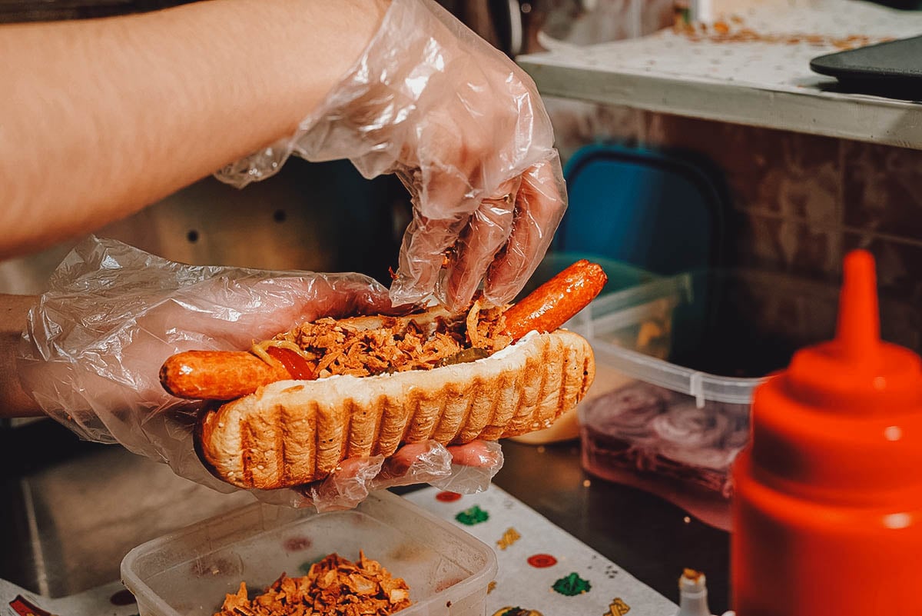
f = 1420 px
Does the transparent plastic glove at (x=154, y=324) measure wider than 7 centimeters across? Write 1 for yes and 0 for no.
1

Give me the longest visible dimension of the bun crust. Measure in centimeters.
About 18.6 centimeters.

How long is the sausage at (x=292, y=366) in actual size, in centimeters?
It measures roughly 20.7 centimeters.

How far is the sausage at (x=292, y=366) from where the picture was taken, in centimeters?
The sausage at (x=292, y=366) sits about 66.9 centimeters away.

